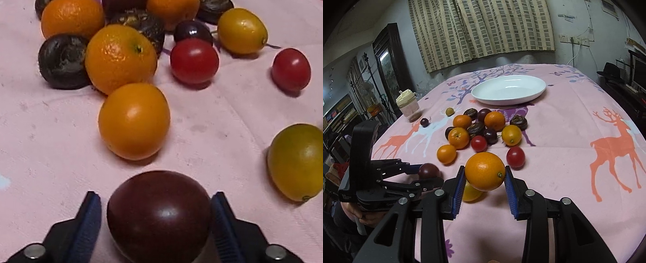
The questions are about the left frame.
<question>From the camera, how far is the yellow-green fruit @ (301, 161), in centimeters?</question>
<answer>12.4</answer>
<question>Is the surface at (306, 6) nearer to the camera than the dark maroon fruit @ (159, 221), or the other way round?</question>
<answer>dark maroon fruit @ (159, 221)</answer>
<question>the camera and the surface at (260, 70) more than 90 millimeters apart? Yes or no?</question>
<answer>yes</answer>
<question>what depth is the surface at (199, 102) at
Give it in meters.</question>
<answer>0.171</answer>
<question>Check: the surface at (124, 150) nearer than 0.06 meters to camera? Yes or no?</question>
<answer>no</answer>
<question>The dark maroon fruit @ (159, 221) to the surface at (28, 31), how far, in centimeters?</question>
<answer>18.9</answer>
